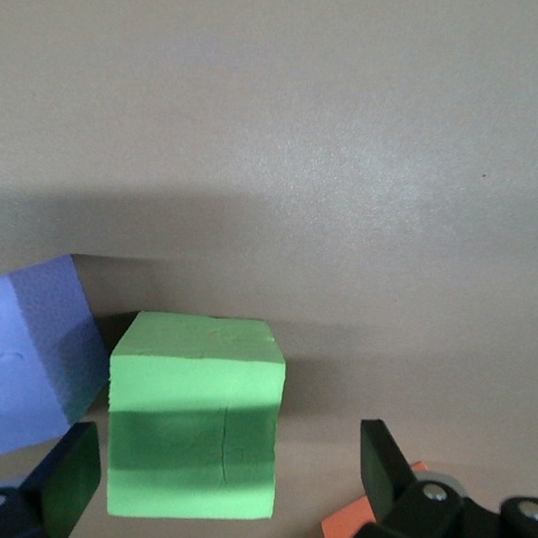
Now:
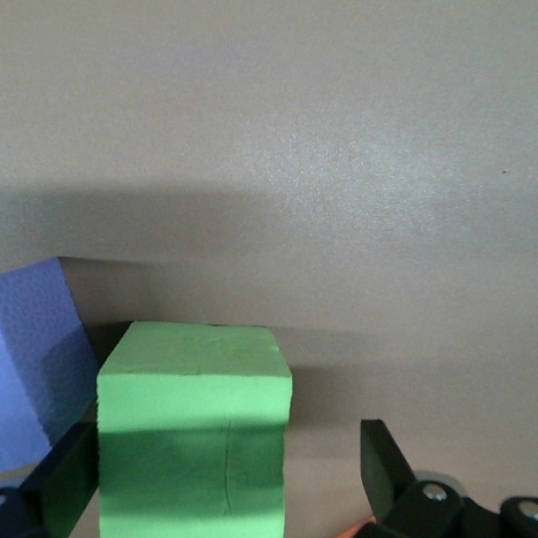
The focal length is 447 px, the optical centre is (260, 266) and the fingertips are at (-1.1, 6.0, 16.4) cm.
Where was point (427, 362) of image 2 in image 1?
[413, 352]
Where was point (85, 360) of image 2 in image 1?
[96, 349]
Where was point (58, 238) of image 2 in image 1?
[71, 237]
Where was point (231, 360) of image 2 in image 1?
[231, 347]
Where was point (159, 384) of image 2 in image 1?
[165, 366]
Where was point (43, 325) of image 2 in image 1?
[59, 316]
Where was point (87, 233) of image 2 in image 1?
[98, 233]
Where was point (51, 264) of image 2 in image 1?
[65, 261]
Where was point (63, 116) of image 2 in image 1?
[76, 124]
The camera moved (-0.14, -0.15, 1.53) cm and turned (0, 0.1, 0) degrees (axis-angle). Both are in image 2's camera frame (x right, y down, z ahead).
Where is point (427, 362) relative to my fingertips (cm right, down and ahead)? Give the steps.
Same point in image 1: (413, 352)
Lens distortion: small
Without the rotation = (413, 352) rotated by (0, -0.1, 0) degrees = (412, 352)
Disparity in x = 412 - 427 = -15 px
Pixels from centre = 412 - 260 = 152 px
Depth = (focal length × move right - pixels from centre × move ahead) / disparity = (447 × (-0.14) - 152 × 1.53) / (-15) = (-62.58 - 232.56) / (-15) = -295.14 / (-15) = 19.7 cm
Right of the camera = (x - centre x) × depth / focal length = (427 - 260) × 19.7 / 447 = 7.4 cm
Down from the camera = (y - centre y) × depth / focal length = (362 - 266) × 19.7 / 447 = 4.2 cm
From the fingertips = (right, down, depth) - fingertips = (7.4, 4.2, 19.7) - (-1.1, 6.0, 16.4) = (8.5, -1.8, 3.3) cm
If I closed now, would that point be between the fingertips? no
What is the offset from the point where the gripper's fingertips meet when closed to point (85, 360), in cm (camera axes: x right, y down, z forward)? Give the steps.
Same point in image 1: (96, 349)
Lens distortion: small
Without the rotation = (96, 349) rotated by (0, -0.1, 0) degrees = (95, 349)
Disparity in y = 349 - 360 = -11 px
Pixels from centre = 349 - 266 = 83 px
Depth = (focal length × move down - pixels from centre × move ahead) / disparity = (447 × (-0.15) - 83 × 1.53) / (-11) = (-67.05 - 126.99) / (-11) = -194.04 / (-11) = 17.6 cm
Right of the camera = (x - centre x) × depth / focal length = (85 - 260) × 17.6 / 447 = -6.9 cm
Down from the camera = (y - centre y) × depth / focal length = (360 - 266) × 17.6 / 447 = 3.7 cm
From the fingertips = (right, down, depth) - fingertips = (-6.9, 3.7, 17.6) - (-1.1, 6.0, 16.4) = (-5.8, -2.3, 1.2) cm
If I closed now, would that point be between the fingertips? no
